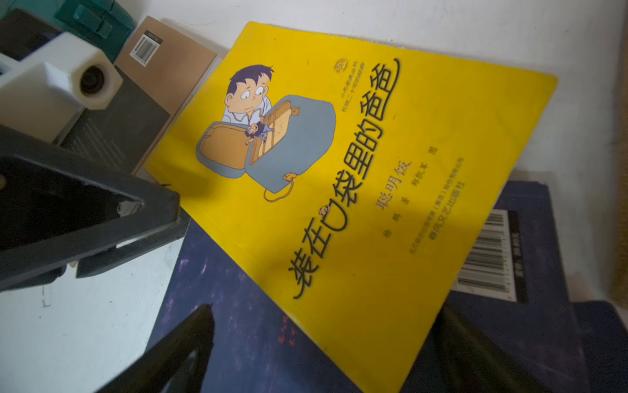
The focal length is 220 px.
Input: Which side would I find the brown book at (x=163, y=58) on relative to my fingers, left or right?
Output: left
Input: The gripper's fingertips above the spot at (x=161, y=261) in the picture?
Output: no
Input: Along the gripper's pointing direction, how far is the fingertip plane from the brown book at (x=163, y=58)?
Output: 0.190 meters
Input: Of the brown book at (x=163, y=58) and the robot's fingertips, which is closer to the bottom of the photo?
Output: the robot's fingertips
